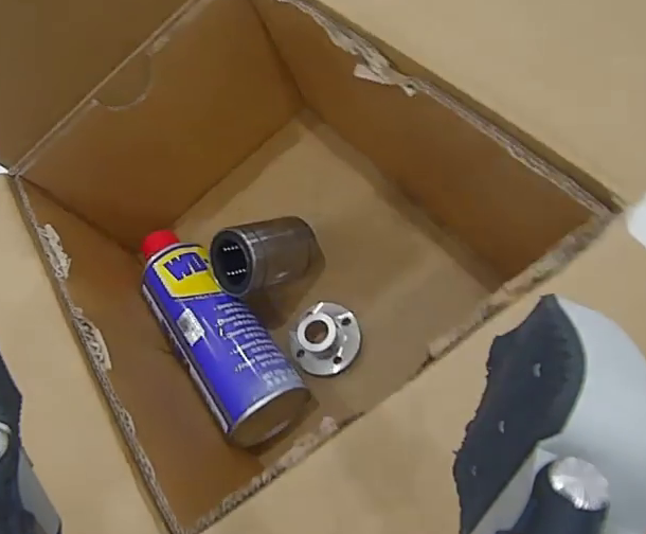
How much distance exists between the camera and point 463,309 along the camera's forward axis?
1.197 ft

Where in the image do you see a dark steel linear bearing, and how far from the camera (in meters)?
[267, 253], 0.358 meters

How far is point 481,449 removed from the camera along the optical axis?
0.09 meters

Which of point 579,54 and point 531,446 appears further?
point 579,54

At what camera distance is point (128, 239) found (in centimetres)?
45.8

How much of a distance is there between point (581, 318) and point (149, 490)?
0.660 ft

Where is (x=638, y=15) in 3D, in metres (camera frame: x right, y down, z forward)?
(0.129, -0.103, 0.217)

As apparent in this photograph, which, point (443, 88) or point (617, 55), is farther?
point (443, 88)

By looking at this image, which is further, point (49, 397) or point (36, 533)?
point (49, 397)

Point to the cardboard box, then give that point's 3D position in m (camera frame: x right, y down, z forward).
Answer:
(549,16), at (0.101, -0.112, 0.235)

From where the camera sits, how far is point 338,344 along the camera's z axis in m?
0.37

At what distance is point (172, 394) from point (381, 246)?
197 mm

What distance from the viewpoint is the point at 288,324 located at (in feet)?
1.32

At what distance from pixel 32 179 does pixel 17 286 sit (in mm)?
104

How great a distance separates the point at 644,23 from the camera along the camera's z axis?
0.21m

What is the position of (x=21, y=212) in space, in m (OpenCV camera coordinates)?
(-0.213, -0.039, 0.331)

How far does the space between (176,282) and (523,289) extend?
252 millimetres

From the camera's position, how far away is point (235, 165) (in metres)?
0.49

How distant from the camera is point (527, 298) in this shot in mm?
203

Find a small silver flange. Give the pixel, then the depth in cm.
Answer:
(325, 338), 38.0 cm
